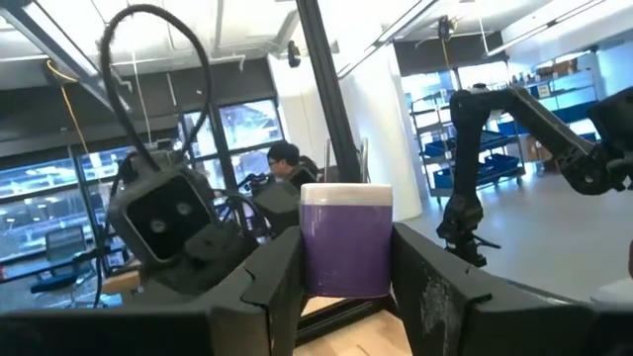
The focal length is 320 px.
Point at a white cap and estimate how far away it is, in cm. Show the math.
Location: (346, 195)
Opposite edges: (301, 193), (392, 195)
Apparent size = sqrt((392 - 301)**2 + (195 - 193)**2) = 91 px
Physical size ~ 2.8 cm
Distance from the camera = focal length * physical size / apparent size = 320 * 2.8 / 91 = 9.8 cm
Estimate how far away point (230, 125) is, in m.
4.447
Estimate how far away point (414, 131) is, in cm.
467.7
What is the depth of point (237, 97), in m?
4.504
